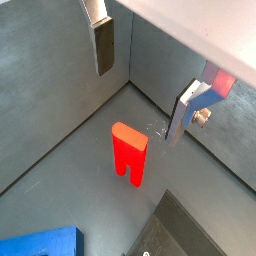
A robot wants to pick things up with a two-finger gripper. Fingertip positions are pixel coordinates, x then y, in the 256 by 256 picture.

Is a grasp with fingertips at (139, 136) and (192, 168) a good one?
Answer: No

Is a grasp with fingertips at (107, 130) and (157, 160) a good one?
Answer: Yes

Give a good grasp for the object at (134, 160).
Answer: [[104, 137], [156, 161]]

